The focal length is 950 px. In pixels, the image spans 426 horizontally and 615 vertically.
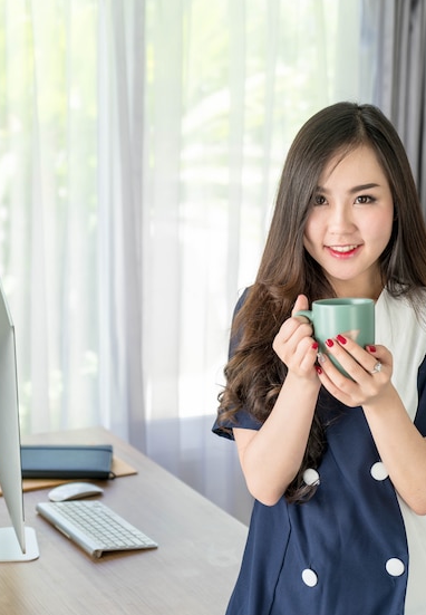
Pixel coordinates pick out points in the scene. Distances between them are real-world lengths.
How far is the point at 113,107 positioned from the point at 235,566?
1584mm

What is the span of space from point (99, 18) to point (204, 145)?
1.68 feet

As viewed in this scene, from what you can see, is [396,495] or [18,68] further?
[18,68]

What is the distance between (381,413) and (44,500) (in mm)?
1051

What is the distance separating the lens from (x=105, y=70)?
285 cm

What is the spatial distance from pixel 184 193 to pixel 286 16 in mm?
692

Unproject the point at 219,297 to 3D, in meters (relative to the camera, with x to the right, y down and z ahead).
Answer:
(0.02, -0.03, 3.15)

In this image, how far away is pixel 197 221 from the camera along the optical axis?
3076mm

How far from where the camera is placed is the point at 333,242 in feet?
4.48

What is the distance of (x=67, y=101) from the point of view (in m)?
2.80

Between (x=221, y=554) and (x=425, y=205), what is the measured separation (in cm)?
197

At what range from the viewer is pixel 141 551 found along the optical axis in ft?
5.92

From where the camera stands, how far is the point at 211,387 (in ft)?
10.4

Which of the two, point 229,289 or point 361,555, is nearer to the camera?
point 361,555

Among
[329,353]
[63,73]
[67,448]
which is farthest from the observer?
[63,73]

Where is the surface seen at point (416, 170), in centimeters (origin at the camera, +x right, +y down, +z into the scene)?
(72, -49, 338)

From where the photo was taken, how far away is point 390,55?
10.7 ft

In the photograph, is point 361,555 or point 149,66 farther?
point 149,66

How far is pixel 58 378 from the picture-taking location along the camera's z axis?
292 cm

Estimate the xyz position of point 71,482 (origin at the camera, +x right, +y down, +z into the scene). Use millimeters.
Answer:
(-324, 402, 2180)

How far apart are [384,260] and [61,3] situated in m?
1.67

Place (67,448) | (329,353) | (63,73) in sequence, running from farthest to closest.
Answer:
(63,73) → (67,448) → (329,353)

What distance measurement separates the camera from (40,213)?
278 centimetres
